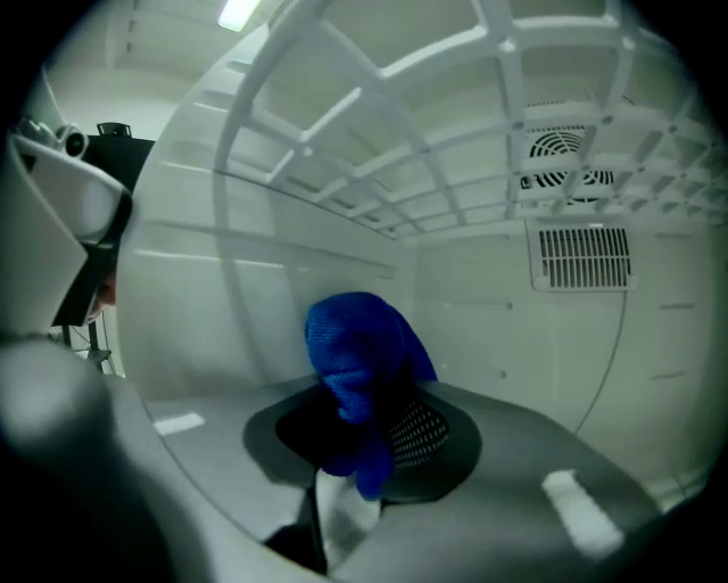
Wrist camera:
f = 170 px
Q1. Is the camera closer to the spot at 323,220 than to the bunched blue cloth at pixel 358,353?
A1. No.

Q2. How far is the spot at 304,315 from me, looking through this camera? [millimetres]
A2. 95 mm.

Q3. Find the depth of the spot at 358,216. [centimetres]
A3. 12.1 cm.

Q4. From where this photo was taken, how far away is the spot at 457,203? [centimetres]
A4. 9.4 cm.

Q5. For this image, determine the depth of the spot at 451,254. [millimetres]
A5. 156 mm.

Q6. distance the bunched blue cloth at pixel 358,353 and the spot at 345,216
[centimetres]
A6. 9.3 cm.

